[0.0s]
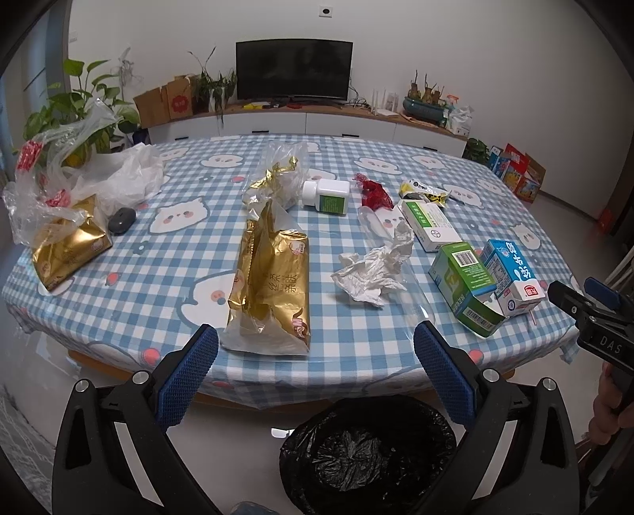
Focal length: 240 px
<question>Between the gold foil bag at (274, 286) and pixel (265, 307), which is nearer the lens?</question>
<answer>Pixel (265, 307).</answer>
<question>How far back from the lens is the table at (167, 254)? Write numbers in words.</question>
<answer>Two hundred eighty-four millimetres.</answer>
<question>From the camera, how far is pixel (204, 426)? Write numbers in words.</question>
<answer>Four hundred eighty-six millimetres.</answer>
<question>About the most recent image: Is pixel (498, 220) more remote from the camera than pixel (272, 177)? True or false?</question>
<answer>True.</answer>
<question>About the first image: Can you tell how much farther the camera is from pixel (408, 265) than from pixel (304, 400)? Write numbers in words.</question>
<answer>Fifty-three millimetres.</answer>
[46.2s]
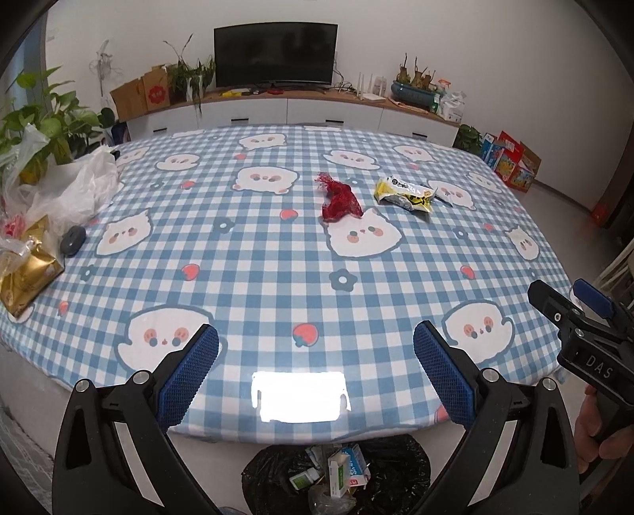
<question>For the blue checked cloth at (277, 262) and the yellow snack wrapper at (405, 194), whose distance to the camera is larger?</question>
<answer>The yellow snack wrapper.</answer>
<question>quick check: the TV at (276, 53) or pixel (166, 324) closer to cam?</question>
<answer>Pixel (166, 324).</answer>
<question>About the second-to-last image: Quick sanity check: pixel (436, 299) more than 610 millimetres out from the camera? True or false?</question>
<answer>False.</answer>
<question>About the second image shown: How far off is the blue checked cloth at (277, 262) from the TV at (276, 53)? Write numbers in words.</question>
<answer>One thousand four hundred forty-one millimetres.</answer>
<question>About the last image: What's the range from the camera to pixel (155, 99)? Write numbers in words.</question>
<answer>One thousand nine millimetres.</answer>
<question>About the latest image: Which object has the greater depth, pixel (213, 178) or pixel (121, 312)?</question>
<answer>Pixel (213, 178).</answer>
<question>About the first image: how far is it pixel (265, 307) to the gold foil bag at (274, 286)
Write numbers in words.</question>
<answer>Sixty-nine millimetres.</answer>
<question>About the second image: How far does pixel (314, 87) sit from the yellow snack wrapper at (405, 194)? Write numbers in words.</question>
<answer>One thousand three hundred seventy-five millimetres.</answer>
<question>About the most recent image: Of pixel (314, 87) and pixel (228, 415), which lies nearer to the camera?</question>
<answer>Pixel (228, 415).</answer>
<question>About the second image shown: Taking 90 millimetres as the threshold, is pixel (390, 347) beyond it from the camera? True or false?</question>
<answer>True.</answer>
